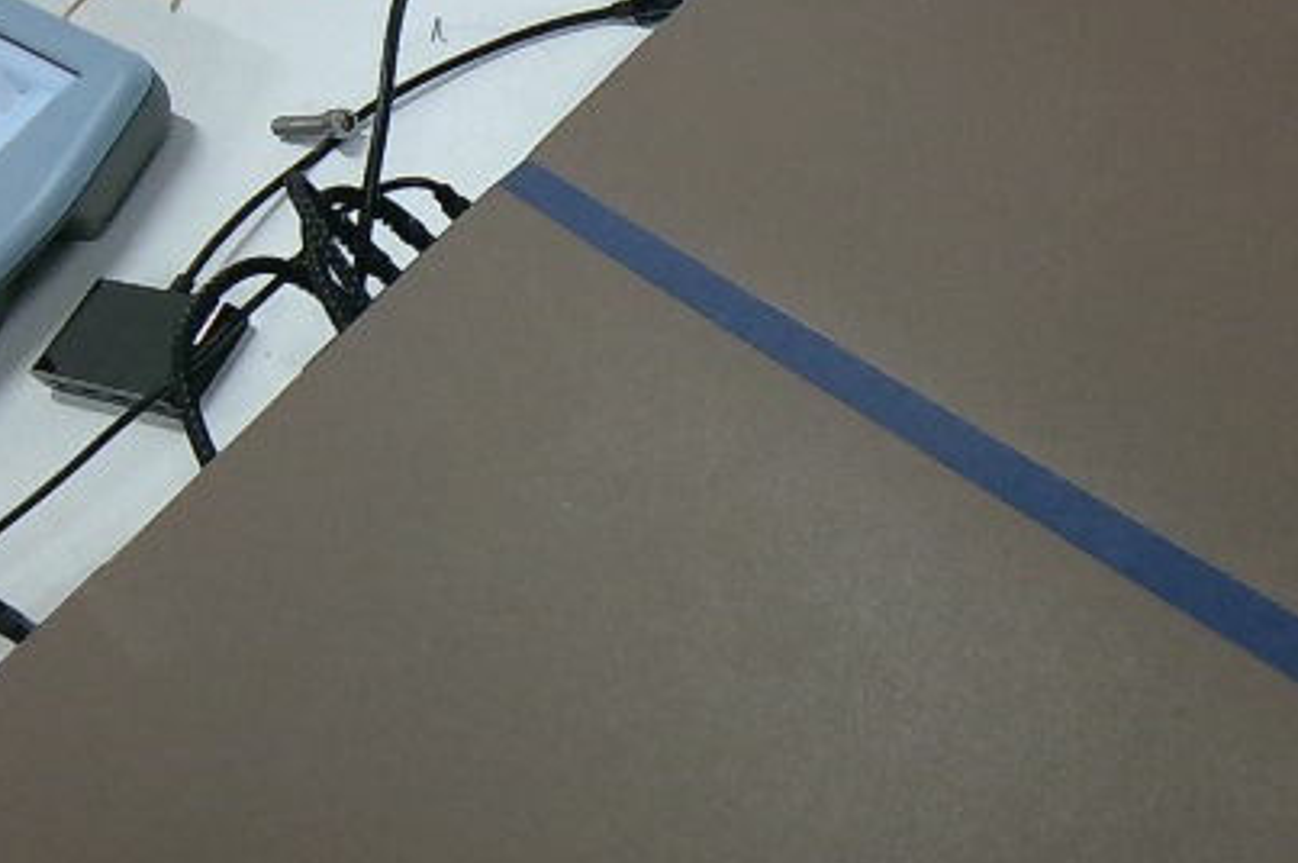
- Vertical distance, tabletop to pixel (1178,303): 0.0 cm.
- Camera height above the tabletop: 23.3 cm.
